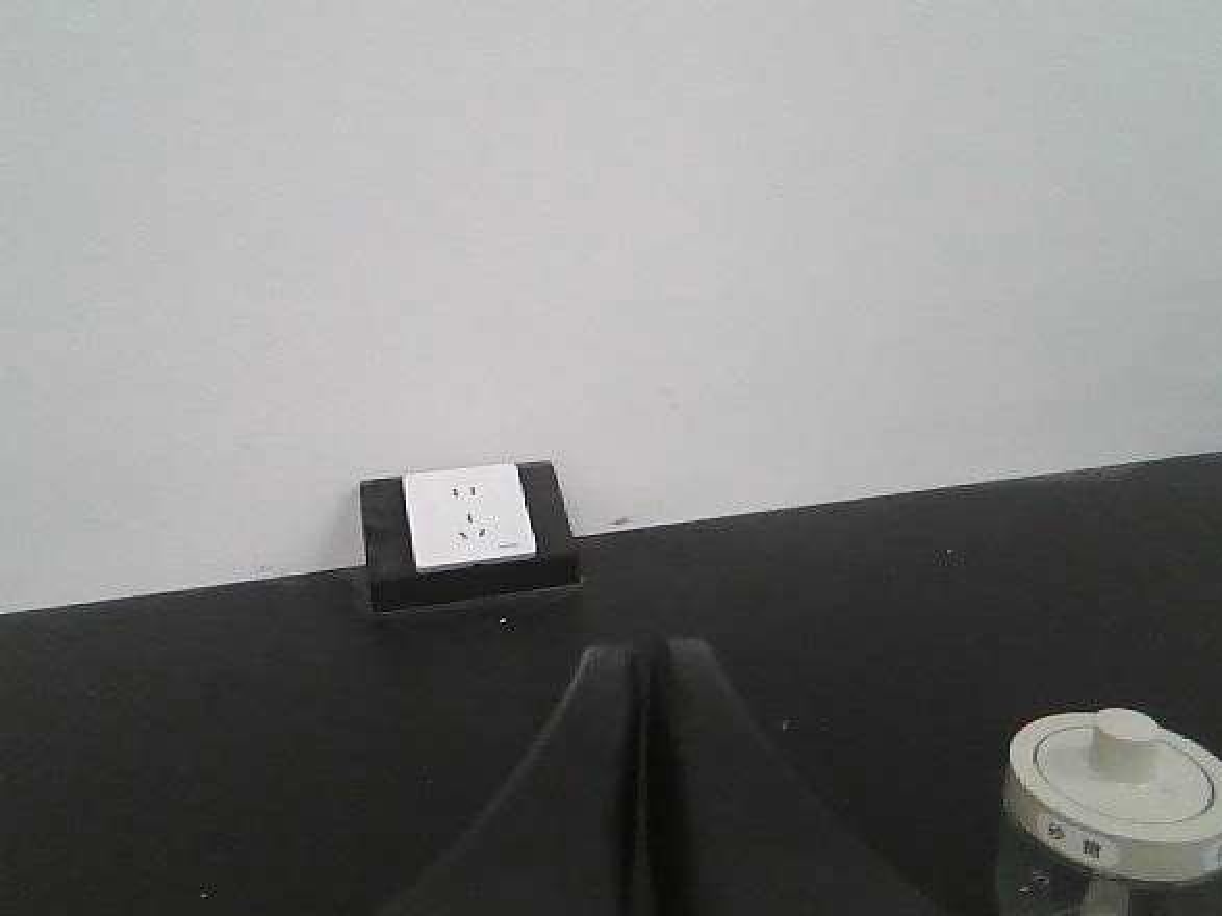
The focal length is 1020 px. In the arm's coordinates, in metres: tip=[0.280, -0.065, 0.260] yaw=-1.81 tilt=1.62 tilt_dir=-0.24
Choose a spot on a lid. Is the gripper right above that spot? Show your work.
Lid: at (1116, 792)
Spot straight below the gripper: below the picture
Offset right in the picture ≈ 0.169 m
Offset up in the picture ≈ 0.207 m
Picture right, in the arm's axes = (cos(yaw), sin(yaw)) = (cos(-1.81), sin(-1.81)) = (-0.237, -0.972)
Picture up, in the arm's axes = (-sin(yaw), cos(yaw)) = (0.972, -0.237)
Move = offset right * picture right + offset up * picture up = 0.169 * (-0.237, -0.972) + 0.207 * (0.972, -0.237) = (0.161, -0.213) m
Goal = tip + move = (0.280, -0.065) + (0.161, -0.213) = (0.441, -0.278) m
Distance to move = sqrt(0.161^2 + (-0.213)^2) = 0.267 m
Lined up (within 0.02 m)? 0.267 >= 0.02, so no
